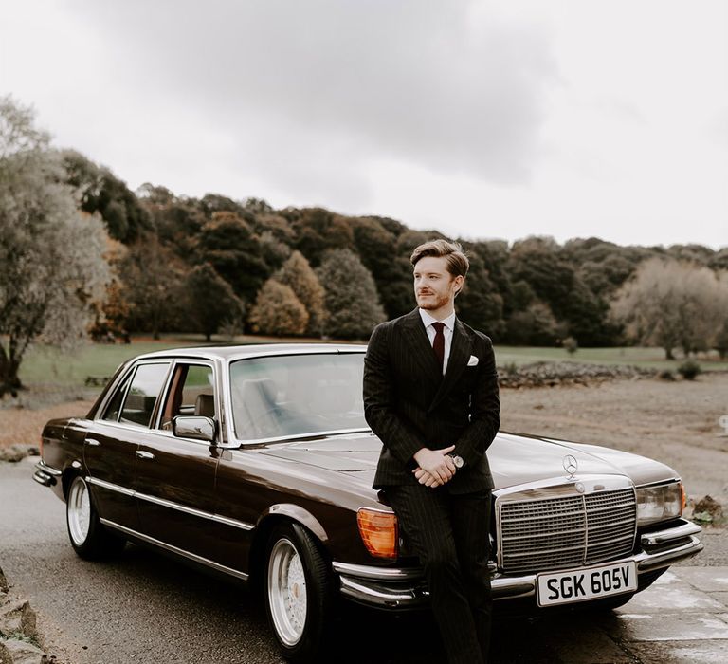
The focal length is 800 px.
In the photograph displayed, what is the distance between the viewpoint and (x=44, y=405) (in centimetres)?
2756

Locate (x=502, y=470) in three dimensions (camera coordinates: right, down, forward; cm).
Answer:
(74, 74, 425)

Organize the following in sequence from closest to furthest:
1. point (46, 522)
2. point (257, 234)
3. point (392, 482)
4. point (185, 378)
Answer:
point (392, 482) → point (185, 378) → point (46, 522) → point (257, 234)

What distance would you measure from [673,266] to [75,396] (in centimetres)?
5356

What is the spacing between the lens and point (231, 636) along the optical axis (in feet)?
15.6

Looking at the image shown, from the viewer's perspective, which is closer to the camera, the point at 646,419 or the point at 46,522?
the point at 46,522

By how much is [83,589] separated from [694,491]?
28.6ft

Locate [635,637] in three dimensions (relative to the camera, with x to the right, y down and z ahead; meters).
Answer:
(1.59, 1.79, 4.65)

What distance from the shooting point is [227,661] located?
4348mm

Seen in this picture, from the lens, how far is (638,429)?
23.6 meters

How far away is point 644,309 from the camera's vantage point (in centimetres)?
6462

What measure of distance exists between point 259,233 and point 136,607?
245ft

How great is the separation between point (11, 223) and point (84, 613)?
1011 inches

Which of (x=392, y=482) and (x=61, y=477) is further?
(x=61, y=477)

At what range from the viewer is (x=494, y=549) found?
12.8 feet

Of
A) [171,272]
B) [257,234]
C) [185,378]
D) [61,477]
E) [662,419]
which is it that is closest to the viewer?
[185,378]

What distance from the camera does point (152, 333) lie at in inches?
2516

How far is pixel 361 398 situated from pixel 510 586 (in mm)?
1951

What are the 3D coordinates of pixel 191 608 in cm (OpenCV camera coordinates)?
(-116, 185, 534)

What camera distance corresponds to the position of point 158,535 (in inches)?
213

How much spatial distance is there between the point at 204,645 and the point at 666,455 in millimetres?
14456

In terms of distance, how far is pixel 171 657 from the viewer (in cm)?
443

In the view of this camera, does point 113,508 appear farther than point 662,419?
No
